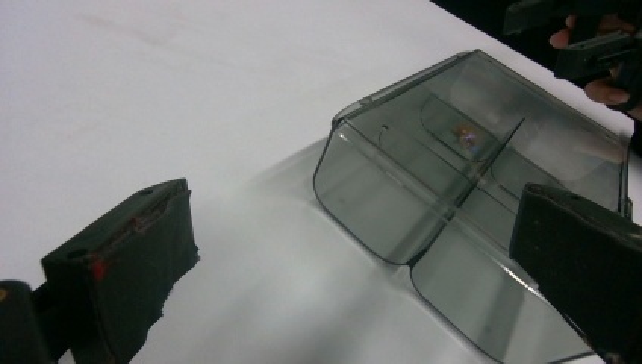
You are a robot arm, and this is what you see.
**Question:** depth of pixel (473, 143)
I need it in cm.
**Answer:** 24.8

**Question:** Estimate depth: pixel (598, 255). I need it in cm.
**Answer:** 6.7

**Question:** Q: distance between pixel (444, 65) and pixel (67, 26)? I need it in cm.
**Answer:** 23.9

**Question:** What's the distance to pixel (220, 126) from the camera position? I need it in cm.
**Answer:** 18.3

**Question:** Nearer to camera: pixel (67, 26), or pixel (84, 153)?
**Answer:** pixel (84, 153)

